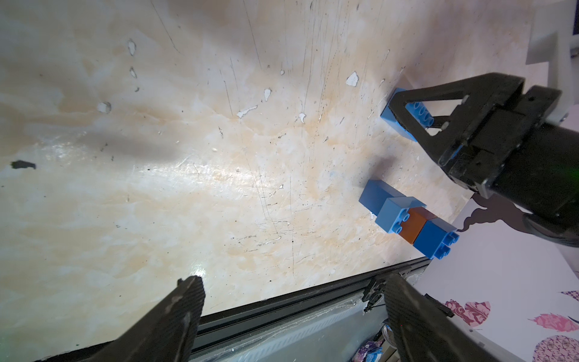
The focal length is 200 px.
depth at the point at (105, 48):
92 mm
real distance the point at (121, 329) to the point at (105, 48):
197 mm
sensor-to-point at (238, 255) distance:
200 mm
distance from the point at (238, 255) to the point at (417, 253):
570 mm
